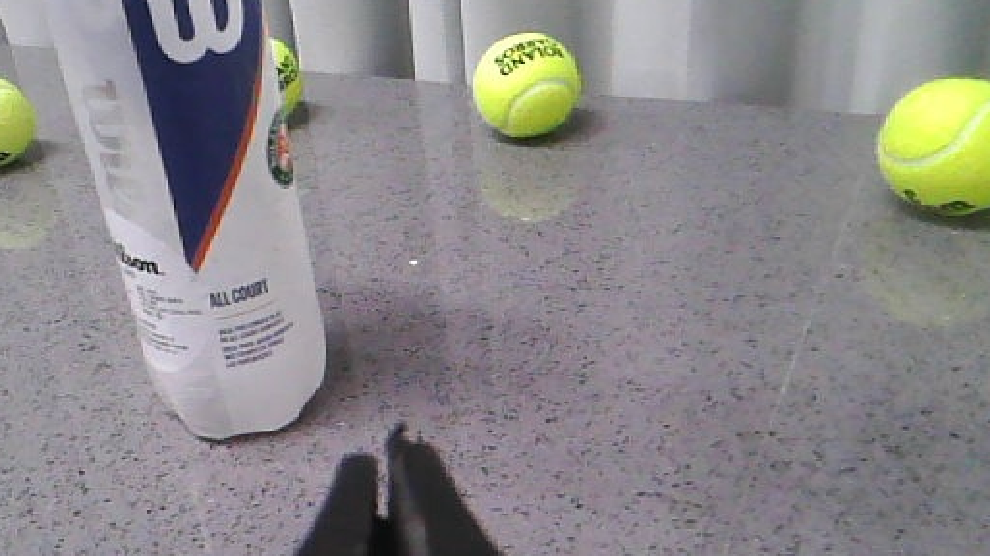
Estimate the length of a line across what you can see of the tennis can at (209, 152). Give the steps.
True size: about 6.9 cm
Opposite edges: (93, 176), (287, 137)
Size in the image = sqrt((287 - 93)^2 + (176 - 137)^2) = 198 px
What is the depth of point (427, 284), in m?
0.479
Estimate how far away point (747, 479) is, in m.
0.337
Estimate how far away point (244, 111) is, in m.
0.324
